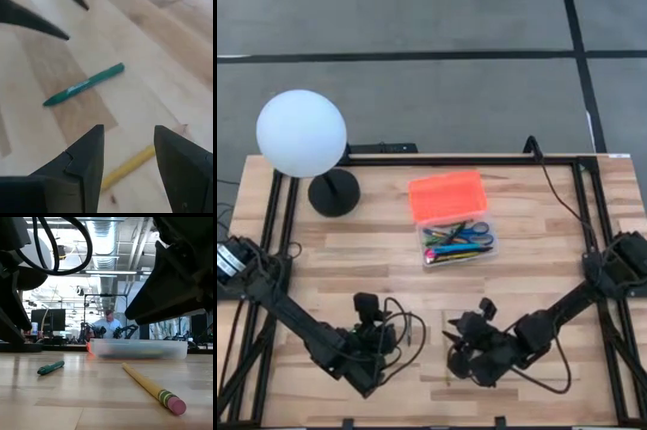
Estimate the distance from the camera to the yellow pencil @ (127,167). In centimeters, please.
Answer:
Around 15.9 centimetres.
Is the green pen @ (84,84) less than 5 centimetres from where the fingers end? (Y/N)
Answer:
N.
wrist camera vertical offset from the gripper's centerline to the yellow pencil @ (127,167)
In centimeters, please.
Answer:
4.9 centimetres down.
